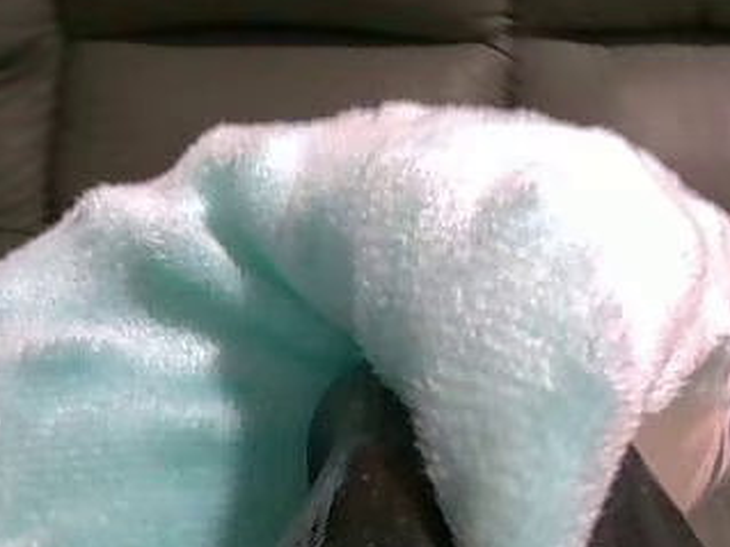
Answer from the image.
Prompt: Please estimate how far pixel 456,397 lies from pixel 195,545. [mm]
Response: 42 millimetres

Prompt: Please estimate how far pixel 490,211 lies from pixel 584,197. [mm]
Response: 9 millimetres

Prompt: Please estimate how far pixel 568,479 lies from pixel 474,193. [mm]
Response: 31 millimetres

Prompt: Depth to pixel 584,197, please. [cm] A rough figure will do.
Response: 8 centimetres

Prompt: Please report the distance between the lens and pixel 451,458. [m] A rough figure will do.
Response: 0.07 metres

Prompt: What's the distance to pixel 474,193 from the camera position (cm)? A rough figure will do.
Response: 9 centimetres

